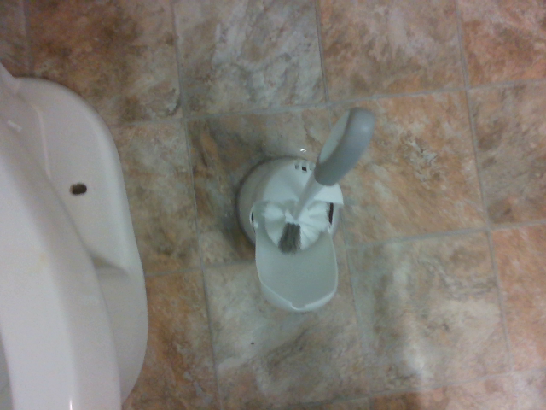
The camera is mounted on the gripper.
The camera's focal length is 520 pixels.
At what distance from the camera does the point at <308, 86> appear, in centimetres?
71.1

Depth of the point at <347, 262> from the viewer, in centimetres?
69.7

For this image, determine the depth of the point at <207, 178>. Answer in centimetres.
69.5

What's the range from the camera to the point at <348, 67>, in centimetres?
71.4

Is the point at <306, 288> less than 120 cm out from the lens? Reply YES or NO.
YES.

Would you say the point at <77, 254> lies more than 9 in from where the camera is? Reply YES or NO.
YES.

